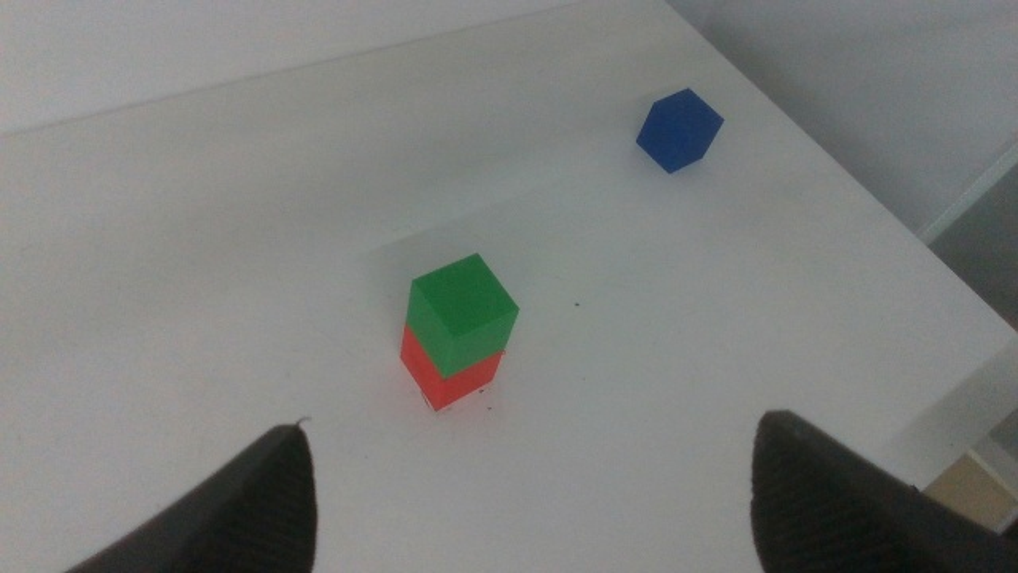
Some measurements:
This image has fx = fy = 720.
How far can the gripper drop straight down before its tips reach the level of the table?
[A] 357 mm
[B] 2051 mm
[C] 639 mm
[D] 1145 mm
A
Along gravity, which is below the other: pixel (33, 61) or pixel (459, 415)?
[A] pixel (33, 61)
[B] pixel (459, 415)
B
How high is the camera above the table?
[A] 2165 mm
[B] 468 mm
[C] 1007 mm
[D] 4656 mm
B
